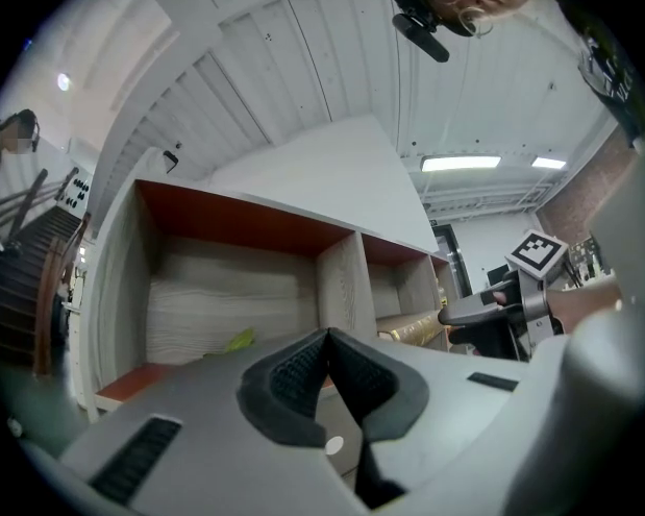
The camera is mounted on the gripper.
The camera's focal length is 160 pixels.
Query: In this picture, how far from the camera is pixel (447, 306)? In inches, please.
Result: 6.7 in
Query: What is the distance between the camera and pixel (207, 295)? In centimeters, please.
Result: 21.0 cm
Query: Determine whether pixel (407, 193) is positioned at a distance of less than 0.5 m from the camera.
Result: no
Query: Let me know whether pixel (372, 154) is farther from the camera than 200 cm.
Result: no
